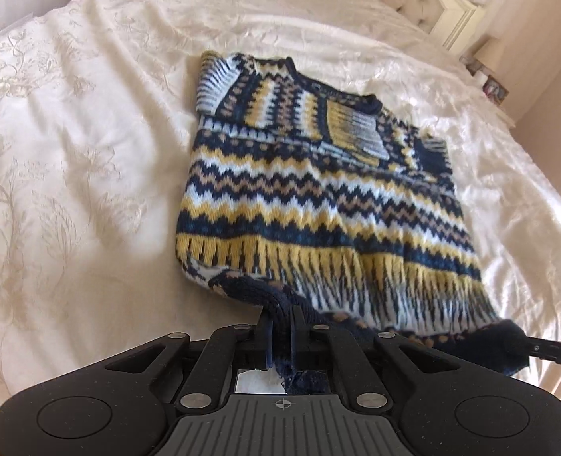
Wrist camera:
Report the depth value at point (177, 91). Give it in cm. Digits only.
35.6
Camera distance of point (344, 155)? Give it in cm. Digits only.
39.3
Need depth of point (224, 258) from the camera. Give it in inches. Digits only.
9.7
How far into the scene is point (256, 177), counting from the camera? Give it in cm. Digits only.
31.0
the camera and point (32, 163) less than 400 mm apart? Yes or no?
Yes
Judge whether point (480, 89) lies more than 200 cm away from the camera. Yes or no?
No
